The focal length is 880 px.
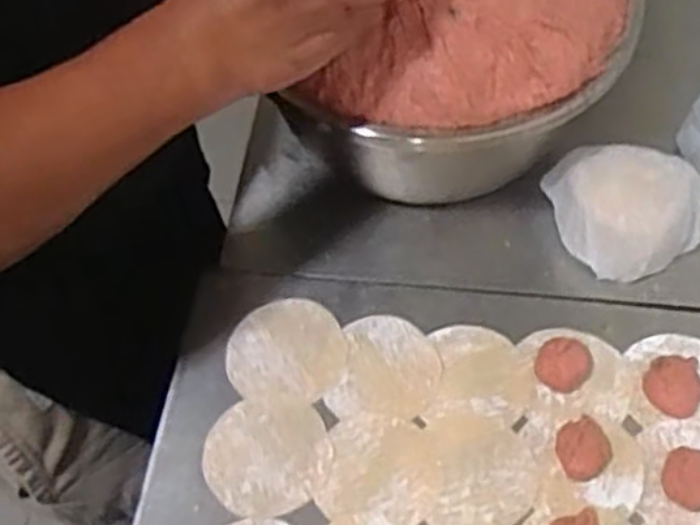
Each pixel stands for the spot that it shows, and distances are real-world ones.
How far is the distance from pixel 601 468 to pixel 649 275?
15.7 cm

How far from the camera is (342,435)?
0.576 m

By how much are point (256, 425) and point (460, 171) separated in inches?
8.71

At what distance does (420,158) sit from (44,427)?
1.170 feet

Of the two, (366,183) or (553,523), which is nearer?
(553,523)

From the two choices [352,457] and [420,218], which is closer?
[352,457]

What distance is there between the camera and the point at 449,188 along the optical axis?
64.6 centimetres

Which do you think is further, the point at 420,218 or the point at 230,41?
the point at 420,218

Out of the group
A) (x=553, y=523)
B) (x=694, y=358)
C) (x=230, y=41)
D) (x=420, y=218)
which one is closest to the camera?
(x=230, y=41)

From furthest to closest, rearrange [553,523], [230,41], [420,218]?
[420,218] > [553,523] > [230,41]

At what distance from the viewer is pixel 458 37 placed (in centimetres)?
55.0

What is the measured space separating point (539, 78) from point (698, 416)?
0.241 meters

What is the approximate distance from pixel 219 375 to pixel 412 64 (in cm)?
24.3

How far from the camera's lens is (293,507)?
1.806 feet

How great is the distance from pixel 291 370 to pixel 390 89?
0.199m

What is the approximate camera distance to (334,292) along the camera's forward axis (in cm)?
64.8

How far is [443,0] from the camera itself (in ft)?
1.822

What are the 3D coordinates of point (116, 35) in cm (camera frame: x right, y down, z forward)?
(-12.1, -11.7, 46.8)

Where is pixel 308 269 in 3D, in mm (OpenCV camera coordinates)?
(-31, 5, 658)

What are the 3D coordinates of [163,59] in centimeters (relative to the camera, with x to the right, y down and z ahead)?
(-9.8, -10.7, 47.5)

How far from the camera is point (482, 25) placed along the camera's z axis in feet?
1.816

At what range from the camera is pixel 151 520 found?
1.824 ft

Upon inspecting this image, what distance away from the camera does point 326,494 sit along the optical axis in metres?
0.555
